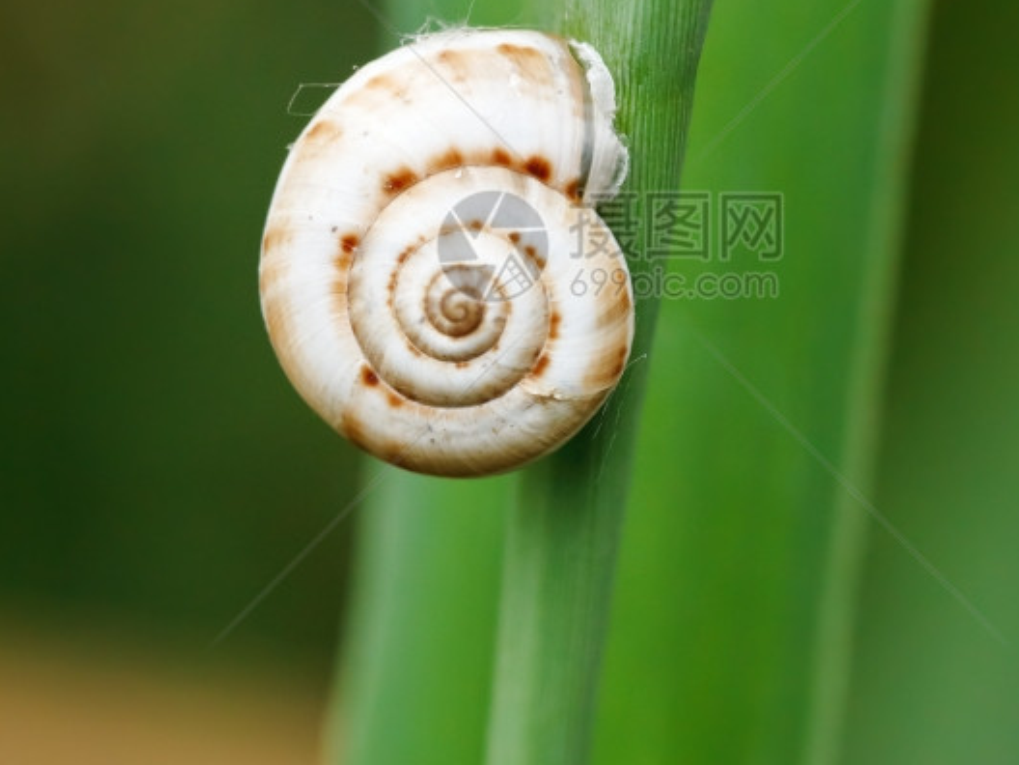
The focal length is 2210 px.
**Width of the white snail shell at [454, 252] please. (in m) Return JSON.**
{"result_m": 0.014}

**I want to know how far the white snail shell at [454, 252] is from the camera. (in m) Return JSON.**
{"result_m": 0.070}

